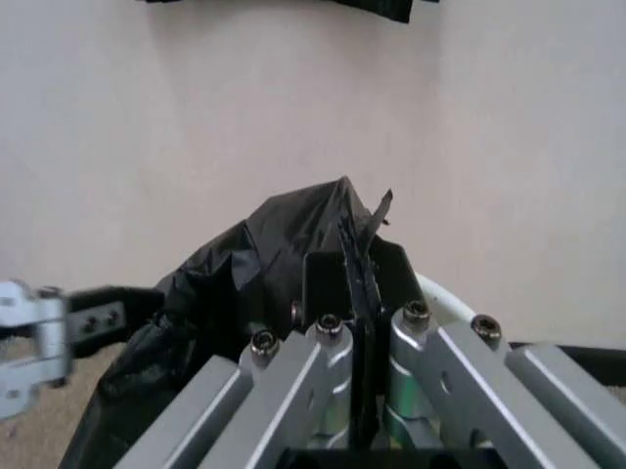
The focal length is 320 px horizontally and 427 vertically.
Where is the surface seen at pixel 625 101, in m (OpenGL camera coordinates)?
(0.304, 0.098, -0.303)

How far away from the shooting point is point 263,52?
13.33 inches

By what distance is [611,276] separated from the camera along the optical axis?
0.386m

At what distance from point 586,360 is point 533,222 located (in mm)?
208

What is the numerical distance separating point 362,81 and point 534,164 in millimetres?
200

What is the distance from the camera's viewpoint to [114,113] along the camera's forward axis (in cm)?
39.1

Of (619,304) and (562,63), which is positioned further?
(619,304)

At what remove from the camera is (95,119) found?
39.8 cm

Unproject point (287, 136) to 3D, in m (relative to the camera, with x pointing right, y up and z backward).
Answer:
(-0.027, 0.089, -0.375)

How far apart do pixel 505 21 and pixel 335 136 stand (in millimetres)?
180

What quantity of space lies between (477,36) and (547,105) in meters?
0.091

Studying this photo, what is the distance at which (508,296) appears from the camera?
42.4cm

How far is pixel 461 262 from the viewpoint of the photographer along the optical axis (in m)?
0.412

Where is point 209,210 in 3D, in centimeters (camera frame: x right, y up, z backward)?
(-13.7, 2.7, -43.6)

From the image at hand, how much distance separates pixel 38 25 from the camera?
1.168ft

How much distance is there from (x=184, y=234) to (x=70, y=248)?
0.203 meters

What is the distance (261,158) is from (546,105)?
308 mm

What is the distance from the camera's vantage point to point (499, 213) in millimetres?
375

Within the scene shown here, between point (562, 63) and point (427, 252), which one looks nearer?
point (562, 63)

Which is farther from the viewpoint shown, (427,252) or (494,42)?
(427,252)

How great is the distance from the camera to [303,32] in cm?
32.5
